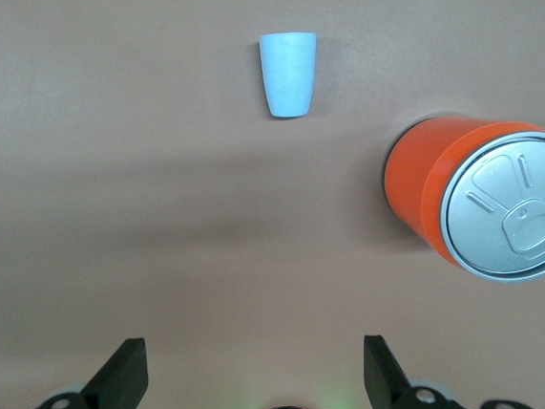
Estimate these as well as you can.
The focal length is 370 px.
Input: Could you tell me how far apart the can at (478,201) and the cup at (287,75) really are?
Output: 275 mm
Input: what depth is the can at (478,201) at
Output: 379 mm
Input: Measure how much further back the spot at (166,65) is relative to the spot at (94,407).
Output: 431 mm
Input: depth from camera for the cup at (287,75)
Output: 481 mm
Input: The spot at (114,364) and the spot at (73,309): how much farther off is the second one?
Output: 527 mm
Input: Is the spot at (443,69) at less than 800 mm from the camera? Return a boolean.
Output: True
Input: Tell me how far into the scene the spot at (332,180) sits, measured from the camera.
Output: 583 mm
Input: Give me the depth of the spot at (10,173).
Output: 596 mm
